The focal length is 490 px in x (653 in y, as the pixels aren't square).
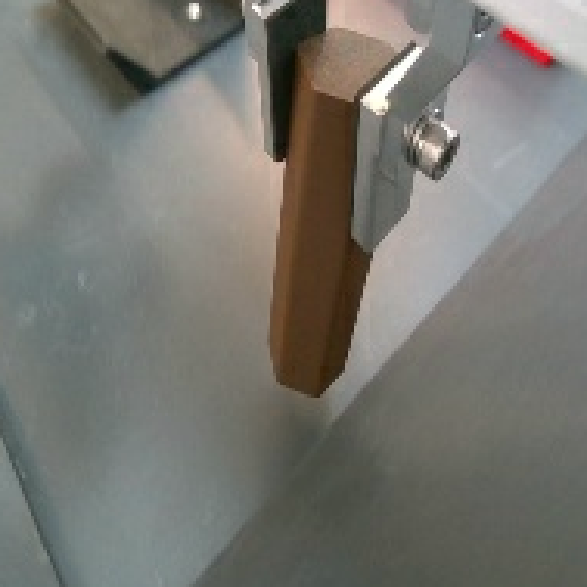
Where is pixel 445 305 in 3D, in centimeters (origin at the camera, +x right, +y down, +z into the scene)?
(7.2, 0.4, 22.7)

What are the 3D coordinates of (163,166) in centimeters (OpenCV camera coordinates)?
(-7.7, -5.7, 28.7)

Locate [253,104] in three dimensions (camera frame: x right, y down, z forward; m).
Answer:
(-0.026, -0.091, 0.309)

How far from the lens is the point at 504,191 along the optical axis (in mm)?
275

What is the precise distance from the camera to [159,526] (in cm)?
20.2

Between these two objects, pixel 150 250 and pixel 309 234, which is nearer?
pixel 309 234

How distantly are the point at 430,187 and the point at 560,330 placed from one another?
0.415ft

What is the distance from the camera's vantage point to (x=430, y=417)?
17.2cm

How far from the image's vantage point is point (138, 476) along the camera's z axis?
0.211m

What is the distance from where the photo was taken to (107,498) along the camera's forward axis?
0.207 m

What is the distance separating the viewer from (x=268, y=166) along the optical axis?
0.285 meters

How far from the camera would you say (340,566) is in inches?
5.72

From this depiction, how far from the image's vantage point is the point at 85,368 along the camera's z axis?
0.233 meters

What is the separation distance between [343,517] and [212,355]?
0.321ft

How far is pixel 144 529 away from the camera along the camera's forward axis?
20.2 centimetres

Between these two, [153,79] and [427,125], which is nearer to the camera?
[427,125]

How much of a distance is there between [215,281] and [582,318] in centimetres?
16.6

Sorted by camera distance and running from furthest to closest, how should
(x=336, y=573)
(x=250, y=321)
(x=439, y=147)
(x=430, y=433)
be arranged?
(x=250, y=321) → (x=430, y=433) → (x=336, y=573) → (x=439, y=147)

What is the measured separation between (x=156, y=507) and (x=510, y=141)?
250mm

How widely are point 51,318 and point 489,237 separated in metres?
0.231

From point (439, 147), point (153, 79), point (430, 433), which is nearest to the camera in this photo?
point (439, 147)

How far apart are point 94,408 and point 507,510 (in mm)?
176

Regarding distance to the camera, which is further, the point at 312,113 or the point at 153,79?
the point at 153,79
